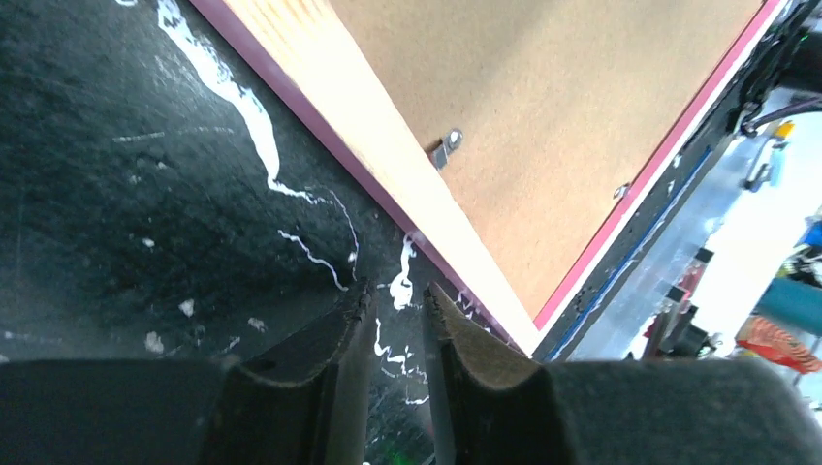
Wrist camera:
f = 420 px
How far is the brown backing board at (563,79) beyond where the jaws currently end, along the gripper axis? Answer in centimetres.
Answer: About 7.5cm.
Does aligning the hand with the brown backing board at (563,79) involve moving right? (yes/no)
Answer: Yes.
